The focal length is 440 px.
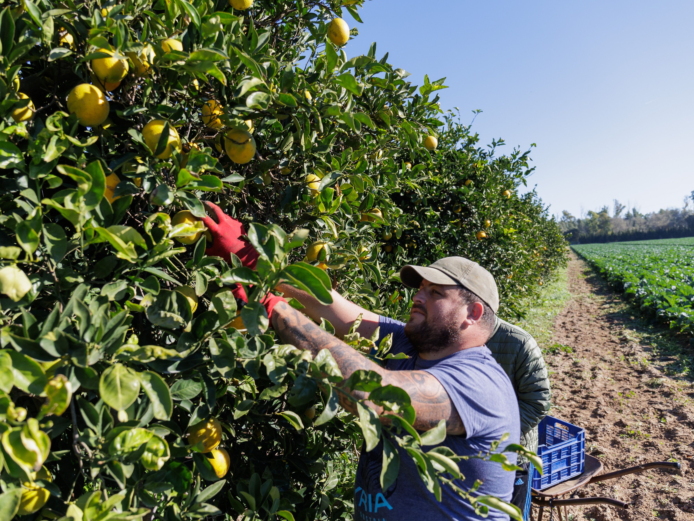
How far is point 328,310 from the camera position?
1913mm

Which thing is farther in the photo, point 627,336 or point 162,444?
point 627,336

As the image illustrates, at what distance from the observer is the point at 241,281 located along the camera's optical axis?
86 centimetres

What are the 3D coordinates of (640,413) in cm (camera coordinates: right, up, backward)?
(384, -200, -571)

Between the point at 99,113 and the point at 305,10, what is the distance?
1.02 metres

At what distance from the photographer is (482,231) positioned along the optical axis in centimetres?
566

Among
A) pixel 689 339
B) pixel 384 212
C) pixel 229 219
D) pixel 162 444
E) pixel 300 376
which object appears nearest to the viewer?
pixel 162 444

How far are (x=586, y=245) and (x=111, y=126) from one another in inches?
2995

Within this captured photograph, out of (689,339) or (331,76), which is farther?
(689,339)

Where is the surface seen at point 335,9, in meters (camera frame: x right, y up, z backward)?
(-0.04, 0.97, -1.72)

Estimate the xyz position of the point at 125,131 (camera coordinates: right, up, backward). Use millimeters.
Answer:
(-565, 328, -1151)

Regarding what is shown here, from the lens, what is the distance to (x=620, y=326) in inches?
431

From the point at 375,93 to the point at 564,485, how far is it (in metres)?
2.72

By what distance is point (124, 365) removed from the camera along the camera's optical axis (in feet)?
2.73

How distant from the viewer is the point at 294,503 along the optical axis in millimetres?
1503

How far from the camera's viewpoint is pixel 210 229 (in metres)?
1.26

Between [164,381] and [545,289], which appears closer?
[164,381]

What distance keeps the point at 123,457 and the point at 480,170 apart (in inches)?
216

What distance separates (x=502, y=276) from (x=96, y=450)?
257 inches

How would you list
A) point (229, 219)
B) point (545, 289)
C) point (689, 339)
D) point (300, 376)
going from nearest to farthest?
point (300, 376)
point (229, 219)
point (689, 339)
point (545, 289)

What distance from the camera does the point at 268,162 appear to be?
4.57ft

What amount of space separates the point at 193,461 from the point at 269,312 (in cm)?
46

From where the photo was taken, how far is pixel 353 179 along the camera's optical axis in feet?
5.17
